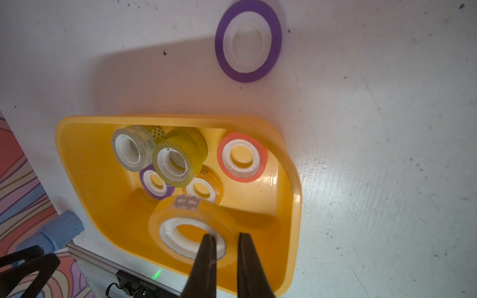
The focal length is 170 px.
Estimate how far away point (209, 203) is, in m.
0.087
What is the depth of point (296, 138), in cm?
15.6
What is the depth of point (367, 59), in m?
0.119
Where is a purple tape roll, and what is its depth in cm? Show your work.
Pixel: (250, 76)
Edges: (215, 41), (281, 41)
Apparent size = 281 - 215 = 66 px
Real size: about 5.6 cm
Depth = focal length * real size / apparent size = 170 * 5.6 / 66 = 14.4 cm
